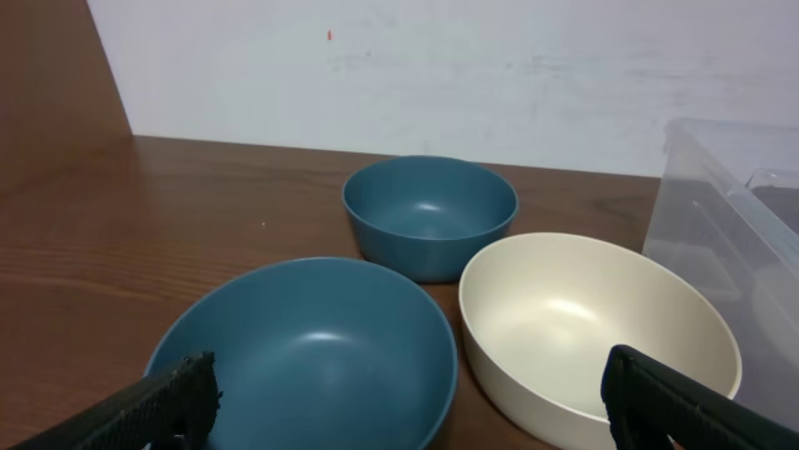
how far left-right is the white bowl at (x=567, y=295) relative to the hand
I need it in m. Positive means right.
+0.139
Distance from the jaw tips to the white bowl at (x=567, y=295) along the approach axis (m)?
0.209
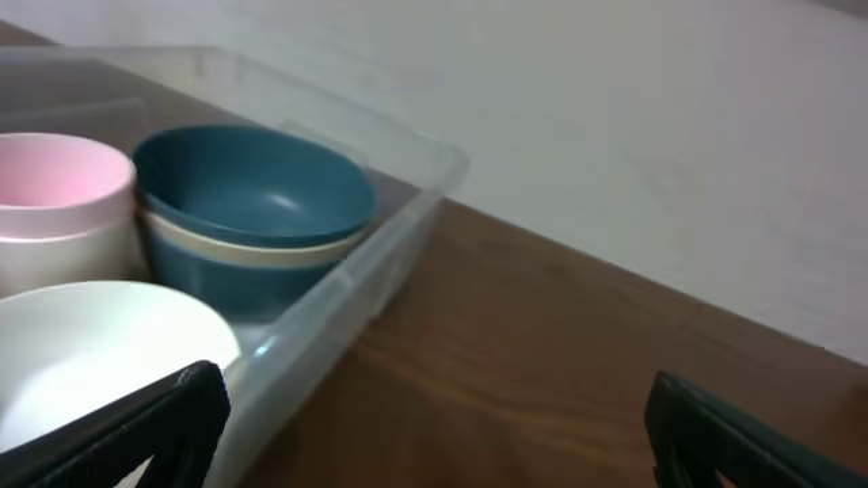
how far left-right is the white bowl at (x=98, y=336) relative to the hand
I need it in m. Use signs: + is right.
-0.169
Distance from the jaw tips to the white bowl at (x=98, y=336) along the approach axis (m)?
0.108
